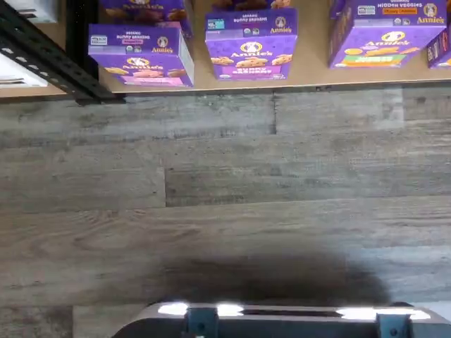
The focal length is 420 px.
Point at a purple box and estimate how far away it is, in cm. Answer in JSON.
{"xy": [144, 55], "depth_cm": 64.9}
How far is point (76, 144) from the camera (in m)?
0.92
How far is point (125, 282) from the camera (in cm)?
88.7
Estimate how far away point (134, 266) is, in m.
0.89
